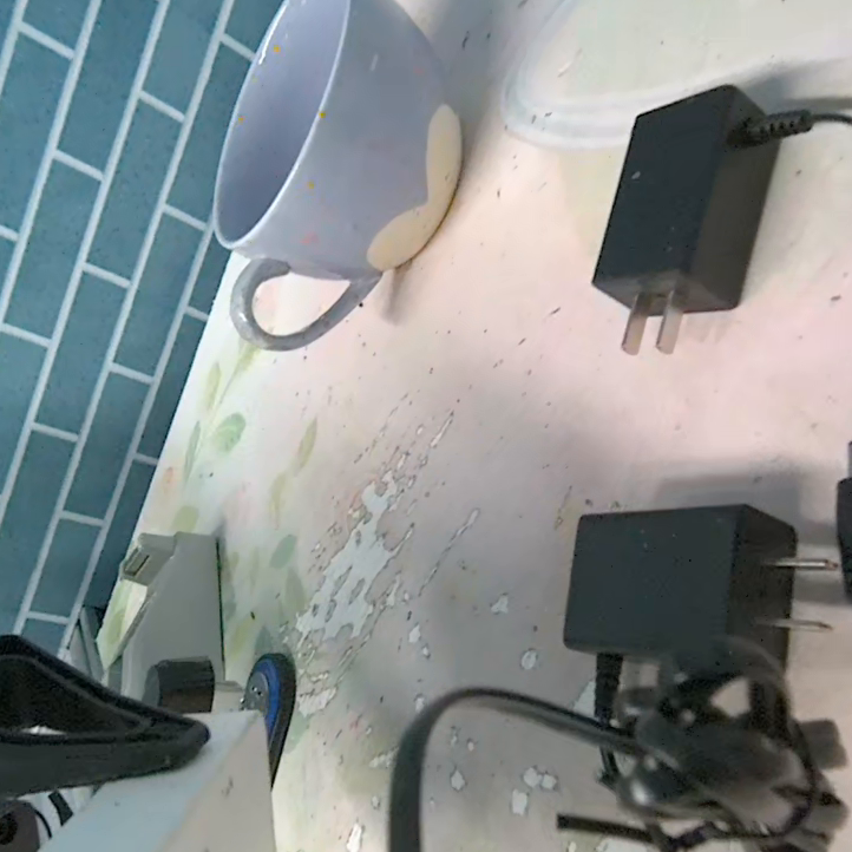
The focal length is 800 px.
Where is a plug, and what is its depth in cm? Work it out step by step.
Pixel: (695, 174)
Edge pixels: (614, 202), (754, 238)
Apparent size = sqrt((754 - 614)^2 + (238 - 202)^2) = 145 px
Real size: about 4.0 cm
Distance = focal length * real size / apparent size = 800 * 4.0 / 145 = 22.1 cm
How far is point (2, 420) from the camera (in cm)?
63.3
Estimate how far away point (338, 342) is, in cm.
41.9
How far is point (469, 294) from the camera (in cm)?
33.2
